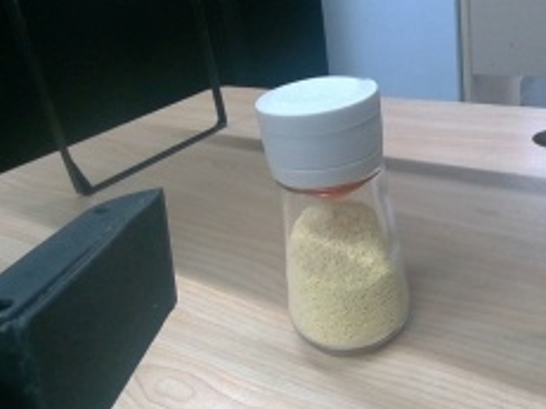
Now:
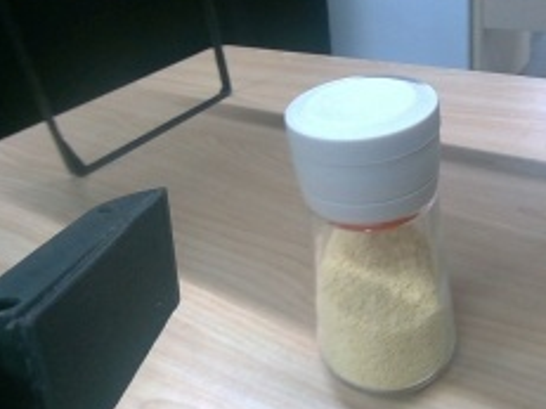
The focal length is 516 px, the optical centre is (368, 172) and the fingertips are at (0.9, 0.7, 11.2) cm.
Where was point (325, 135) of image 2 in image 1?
[285, 113]
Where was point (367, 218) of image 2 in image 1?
[320, 182]
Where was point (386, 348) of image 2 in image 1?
[343, 305]
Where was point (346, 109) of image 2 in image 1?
[304, 95]
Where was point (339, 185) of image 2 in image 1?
[296, 154]
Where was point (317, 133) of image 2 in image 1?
[280, 112]
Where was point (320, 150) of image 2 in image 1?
[281, 125]
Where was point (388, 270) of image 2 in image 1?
[347, 241]
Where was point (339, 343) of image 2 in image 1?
[305, 303]
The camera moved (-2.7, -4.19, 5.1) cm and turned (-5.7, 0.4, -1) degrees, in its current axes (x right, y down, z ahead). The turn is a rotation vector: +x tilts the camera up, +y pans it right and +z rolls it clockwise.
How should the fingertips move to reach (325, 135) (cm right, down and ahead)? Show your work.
Same point in image 1: (285, 113)
Lens distortion: small
With the camera's turn undone = (285, 113) rotated by (5.7, -0.4, 1) degrees = (281, 59)
Shift in y = 59 − 135 = -76 px
Pixels from centre = 59 − 172 = -113 px
Depth = (focal length × move down − pixels from centre × move ahead) / shift = (516 × (-4.19) − (-113) × 5.1) / (-76) = (-2162.04 − (-576.3)) / (-76) = -1585.74 / (-76) = 20.9 cm
Right of the camera = (x − centre x) × depth / focal length = (325 − 368) × 20.9 / 516 = -1.7 cm
Down from the camera = (y − centre y) × depth / focal length = (135 − 172) × 20.9 / 516 = -1.5 cm
From the fingertips = (right, down, depth) − fingertips = (-1.7, -1.5, 20.9) − (0.9, 0.7, 11.2) = (-2.6, -2.2, 9.7) cm
Is that point where the fingertips would close? no
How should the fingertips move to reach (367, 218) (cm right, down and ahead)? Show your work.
Same point in image 1: (320, 182)
Lens distortion: small
With the camera's turn undone = (320, 182) rotated by (5.7, -0.4, 1) degrees = (316, 130)
Shift in y = 130 − 218 = -88 px
Pixels from centre = 130 − 172 = -42 px
Depth = (focal length × move down − pixels from centre × move ahead) / shift = (516 × (-4.19) − (-42) × 5.1) / (-88) = (-2162.04 − (-214.2)) / (-88) = -1947.84 / (-88) = 22.1 cm
Right of the camera = (x − centre x) × depth / focal length = (367 − 368) × 22.1 / 516 = 0.0 cm
Down from the camera = (y − centre y) × depth / focal length = (218 − 172) × 22.1 / 516 = 2.0 cm
From the fingertips = (right, down, depth) − fingertips = (0.0, 2.0, 22.1) − (0.9, 0.7, 11.2) = (-0.9, 1.3, 10.9) cm
Is that point where the fingertips would close? no
